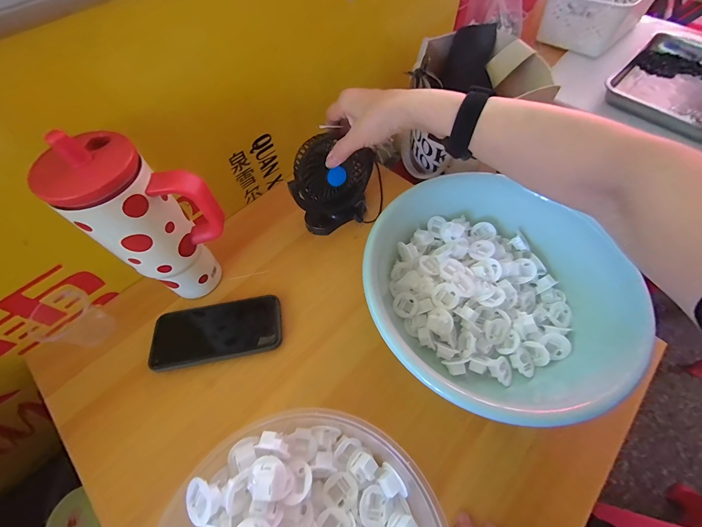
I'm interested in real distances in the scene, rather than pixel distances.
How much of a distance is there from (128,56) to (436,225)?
53.8 cm

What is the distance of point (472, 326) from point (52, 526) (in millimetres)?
622

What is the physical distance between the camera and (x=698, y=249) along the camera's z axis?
19.9 centimetres

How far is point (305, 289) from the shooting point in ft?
1.460

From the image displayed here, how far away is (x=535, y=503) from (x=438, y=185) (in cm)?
38.4

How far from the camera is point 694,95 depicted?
69.5 centimetres

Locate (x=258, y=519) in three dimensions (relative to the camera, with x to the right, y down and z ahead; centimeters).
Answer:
(-7.5, 20.7, 24.1)

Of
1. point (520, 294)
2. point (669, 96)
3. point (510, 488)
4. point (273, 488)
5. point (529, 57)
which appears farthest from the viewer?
point (669, 96)

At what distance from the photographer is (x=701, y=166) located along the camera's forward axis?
205 millimetres

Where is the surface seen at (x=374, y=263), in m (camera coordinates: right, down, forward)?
(0.027, 0.000, 0.347)

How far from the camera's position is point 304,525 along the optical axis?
0.261 m

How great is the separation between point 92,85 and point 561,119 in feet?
2.016

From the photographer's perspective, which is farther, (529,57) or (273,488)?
(529,57)

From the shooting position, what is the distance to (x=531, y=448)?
1.093 feet

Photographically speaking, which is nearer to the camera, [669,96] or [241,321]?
[241,321]

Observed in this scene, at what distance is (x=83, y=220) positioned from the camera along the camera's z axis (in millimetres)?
263

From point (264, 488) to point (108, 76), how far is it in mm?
595

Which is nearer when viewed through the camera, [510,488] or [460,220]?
[510,488]

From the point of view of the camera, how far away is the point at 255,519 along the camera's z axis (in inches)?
9.45

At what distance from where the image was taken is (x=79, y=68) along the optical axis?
1.404 feet

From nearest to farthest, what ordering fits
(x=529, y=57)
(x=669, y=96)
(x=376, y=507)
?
(x=376, y=507) → (x=529, y=57) → (x=669, y=96)

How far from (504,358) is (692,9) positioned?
1565mm

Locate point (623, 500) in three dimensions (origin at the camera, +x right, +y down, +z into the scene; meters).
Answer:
(0.668, 0.582, 0.730)
